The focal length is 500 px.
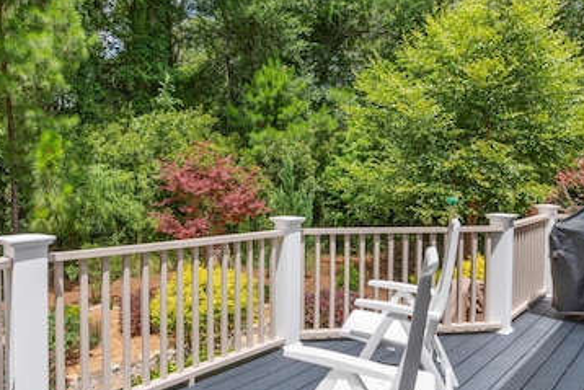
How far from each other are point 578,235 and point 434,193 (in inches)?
113

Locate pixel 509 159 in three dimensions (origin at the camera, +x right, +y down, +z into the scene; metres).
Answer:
(2.86, -0.47, 6.92)

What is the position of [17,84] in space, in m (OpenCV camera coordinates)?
(-3.75, -1.51, 6.55)

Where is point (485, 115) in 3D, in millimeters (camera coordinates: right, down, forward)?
(2655, -1108, 7229)

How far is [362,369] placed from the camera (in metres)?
1.81

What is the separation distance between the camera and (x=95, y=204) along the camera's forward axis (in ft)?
24.1

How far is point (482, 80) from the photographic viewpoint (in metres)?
6.87

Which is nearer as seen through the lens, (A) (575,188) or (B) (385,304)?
(B) (385,304)

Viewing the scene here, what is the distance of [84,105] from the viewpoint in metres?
9.56

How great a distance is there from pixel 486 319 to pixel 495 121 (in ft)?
11.9

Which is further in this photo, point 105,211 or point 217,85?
point 217,85

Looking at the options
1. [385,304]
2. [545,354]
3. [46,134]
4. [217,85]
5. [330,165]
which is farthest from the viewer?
[217,85]

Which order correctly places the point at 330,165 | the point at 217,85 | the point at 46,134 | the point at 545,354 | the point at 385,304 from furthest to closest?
the point at 217,85 → the point at 330,165 → the point at 46,134 → the point at 545,354 → the point at 385,304

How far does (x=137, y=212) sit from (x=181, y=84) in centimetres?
479

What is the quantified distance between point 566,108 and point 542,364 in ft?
15.5

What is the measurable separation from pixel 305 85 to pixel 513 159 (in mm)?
4822

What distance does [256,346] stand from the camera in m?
3.53

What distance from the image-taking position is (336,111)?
10.6m

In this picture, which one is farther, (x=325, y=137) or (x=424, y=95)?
(x=325, y=137)

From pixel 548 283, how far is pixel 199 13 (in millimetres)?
9235

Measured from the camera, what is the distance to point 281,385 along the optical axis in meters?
3.08

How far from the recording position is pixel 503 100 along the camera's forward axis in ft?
23.4

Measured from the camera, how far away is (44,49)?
6470 millimetres
